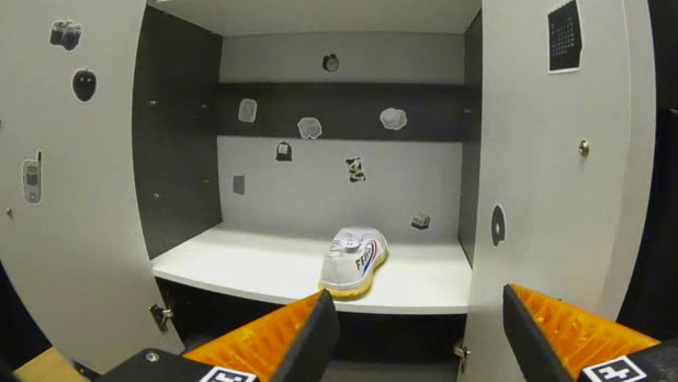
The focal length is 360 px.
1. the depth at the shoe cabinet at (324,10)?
About 48.6cm.
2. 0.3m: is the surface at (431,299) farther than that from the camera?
yep
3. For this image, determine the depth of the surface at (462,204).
It's 63.2cm away.
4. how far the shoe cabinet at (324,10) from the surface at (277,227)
Roughly 49.4cm.
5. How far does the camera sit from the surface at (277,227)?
It's roughly 74.4cm from the lens.
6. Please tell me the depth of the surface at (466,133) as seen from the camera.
It's roughly 58.3cm from the lens.
